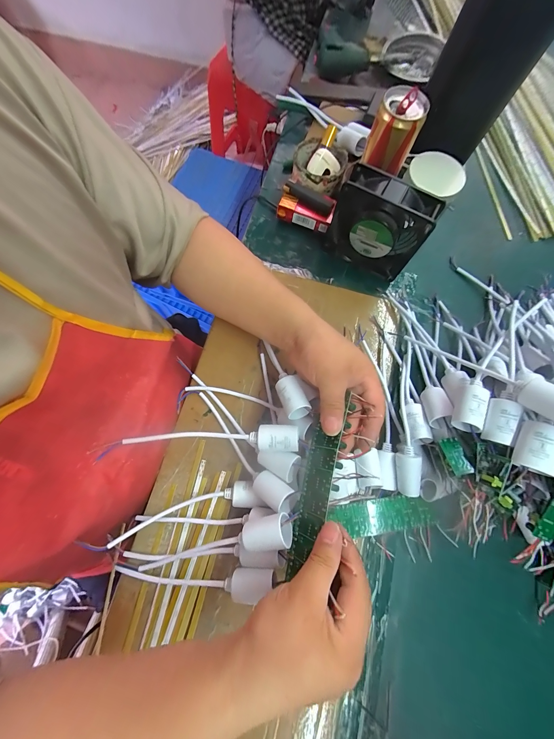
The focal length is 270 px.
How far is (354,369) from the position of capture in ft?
0.89

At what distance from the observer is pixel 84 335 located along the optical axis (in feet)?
0.71

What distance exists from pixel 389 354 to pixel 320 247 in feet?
0.65

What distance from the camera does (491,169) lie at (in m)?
0.47

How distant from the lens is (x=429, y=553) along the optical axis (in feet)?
1.05

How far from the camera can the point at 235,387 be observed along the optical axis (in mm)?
371

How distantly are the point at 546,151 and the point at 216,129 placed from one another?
1112 millimetres

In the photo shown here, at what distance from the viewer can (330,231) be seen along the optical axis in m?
0.41

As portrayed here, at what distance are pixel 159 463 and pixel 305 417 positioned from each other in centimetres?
18.6

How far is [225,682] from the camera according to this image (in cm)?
18.4

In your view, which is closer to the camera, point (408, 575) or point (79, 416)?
point (79, 416)

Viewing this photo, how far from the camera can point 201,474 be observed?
33.5 centimetres

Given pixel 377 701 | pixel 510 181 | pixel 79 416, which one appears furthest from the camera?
pixel 510 181

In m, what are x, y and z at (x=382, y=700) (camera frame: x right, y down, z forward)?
(0.110, 0.345, 0.286)

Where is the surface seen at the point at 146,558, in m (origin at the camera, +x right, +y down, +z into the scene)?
(-0.148, 0.214, 0.311)

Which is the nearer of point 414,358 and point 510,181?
point 414,358

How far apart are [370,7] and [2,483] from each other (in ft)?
3.26

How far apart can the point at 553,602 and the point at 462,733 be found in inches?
6.53

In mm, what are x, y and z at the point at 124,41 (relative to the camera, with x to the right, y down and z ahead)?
(-661, -1422, 1189)

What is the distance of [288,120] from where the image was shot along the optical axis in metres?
0.51

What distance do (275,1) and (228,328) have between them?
993 millimetres

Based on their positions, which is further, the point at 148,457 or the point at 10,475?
the point at 148,457

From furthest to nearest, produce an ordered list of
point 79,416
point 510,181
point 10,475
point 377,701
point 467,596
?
point 510,181 > point 467,596 > point 377,701 > point 79,416 > point 10,475
